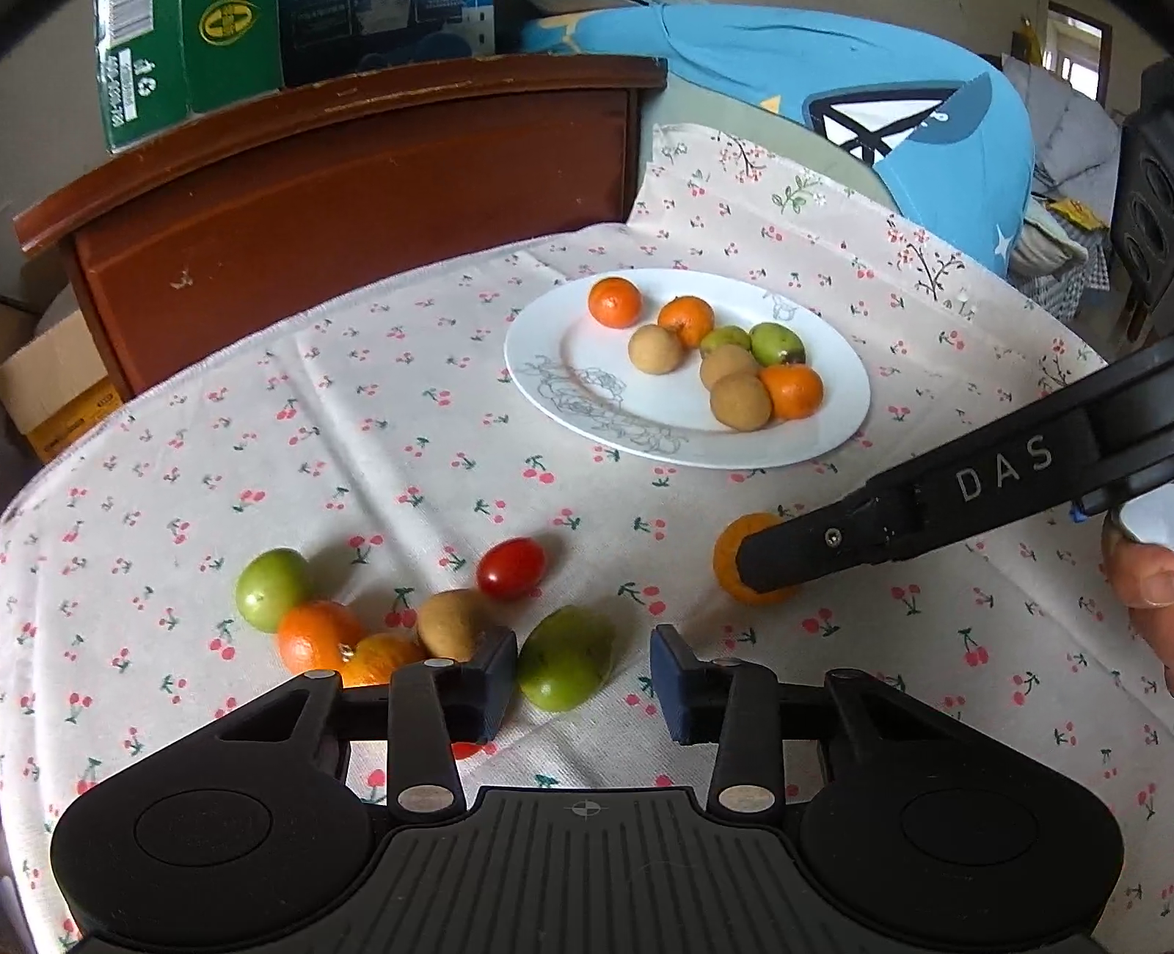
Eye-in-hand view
**Question:** From which side of the photo should a sideways-moving cover start so that the round green fruit near (272, 587) stays visible longer than the brown fruit near (450, 621), left or right?
**Answer:** right

**Question:** Suppose the robot is aiming for the red tomato near (511, 566) but is positioned above the round green fruit near (272, 587) by mistake. To fix this, should it move left or right?
**Answer:** right

